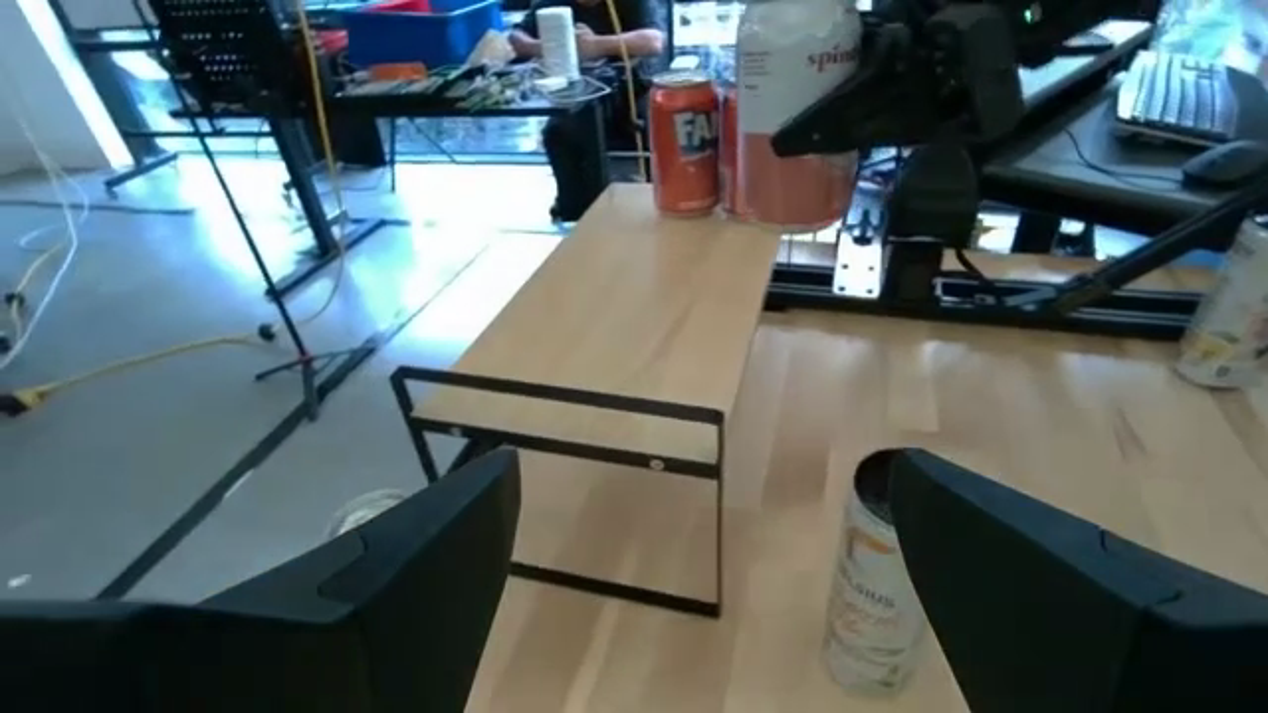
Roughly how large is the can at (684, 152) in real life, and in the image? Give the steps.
True size ≈ 12.4 cm
Edge pixels: (684, 72), (684, 214)
Apparent size = 214 - 72 = 142 px
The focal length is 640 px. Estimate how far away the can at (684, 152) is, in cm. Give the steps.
Distance from the camera = focal length * true size / apparent size = 640 * 12.4 / 142 = 55.9 cm
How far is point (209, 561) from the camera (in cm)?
156.4
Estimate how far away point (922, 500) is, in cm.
9.3
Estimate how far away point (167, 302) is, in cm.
271.3
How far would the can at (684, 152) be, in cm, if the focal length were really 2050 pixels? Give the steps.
Distance from the camera = focal length * true size / apparent size = 2050 * 12.4 / 142 = 179.0 cm
